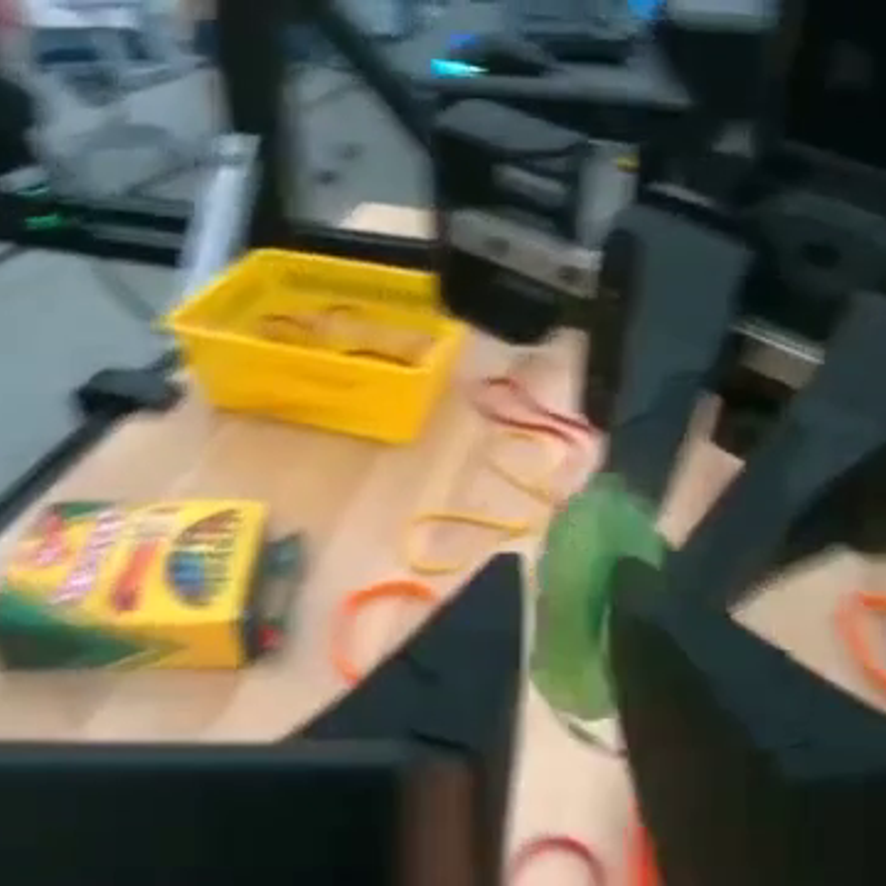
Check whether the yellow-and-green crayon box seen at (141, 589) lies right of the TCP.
no
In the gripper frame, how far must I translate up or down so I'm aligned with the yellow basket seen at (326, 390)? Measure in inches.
down 2.6 in
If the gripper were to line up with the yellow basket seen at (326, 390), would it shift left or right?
left
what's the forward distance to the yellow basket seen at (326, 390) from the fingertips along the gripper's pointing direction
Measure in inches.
12.5 in
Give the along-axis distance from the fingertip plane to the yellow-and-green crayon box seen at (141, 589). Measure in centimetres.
17.8 cm
